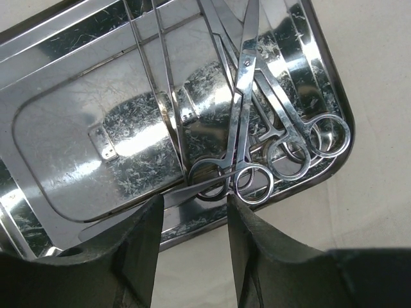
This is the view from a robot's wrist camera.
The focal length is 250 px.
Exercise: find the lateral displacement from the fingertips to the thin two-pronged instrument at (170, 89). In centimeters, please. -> Maybe 1.6 centimeters to the left.
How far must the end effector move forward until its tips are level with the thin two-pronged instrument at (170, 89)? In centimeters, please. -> 5.7 centimeters more.
